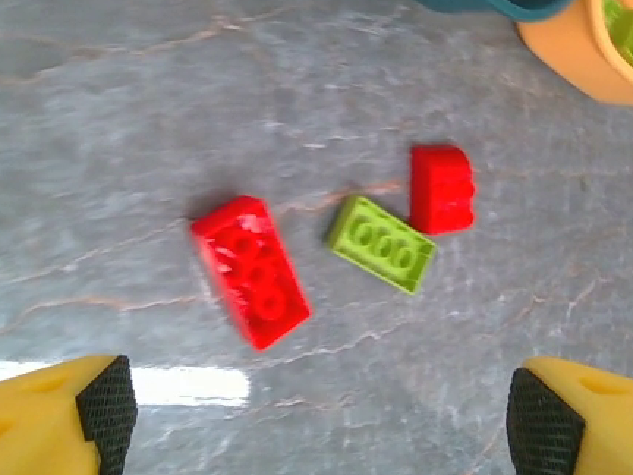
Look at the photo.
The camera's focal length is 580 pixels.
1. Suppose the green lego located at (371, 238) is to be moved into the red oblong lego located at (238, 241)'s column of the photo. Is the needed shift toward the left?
yes
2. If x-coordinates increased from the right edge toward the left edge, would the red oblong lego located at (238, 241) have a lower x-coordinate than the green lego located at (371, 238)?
no
